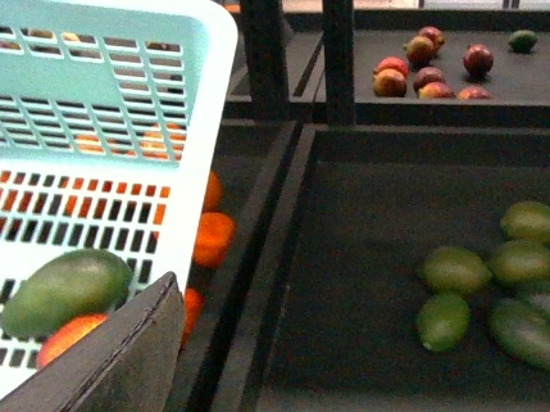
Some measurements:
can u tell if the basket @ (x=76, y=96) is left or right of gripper left
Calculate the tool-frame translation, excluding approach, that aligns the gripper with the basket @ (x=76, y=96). left 21.4 centimetres, down 8.0 centimetres
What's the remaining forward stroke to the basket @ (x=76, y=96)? 29.7 centimetres
